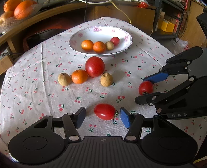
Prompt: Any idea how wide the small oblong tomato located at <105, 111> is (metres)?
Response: 0.033

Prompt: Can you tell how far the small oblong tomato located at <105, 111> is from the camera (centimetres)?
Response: 13.7

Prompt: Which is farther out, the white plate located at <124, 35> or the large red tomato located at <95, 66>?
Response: white plate

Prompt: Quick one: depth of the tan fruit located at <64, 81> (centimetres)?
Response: 17.9

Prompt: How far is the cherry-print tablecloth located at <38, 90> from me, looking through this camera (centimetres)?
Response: 18.9

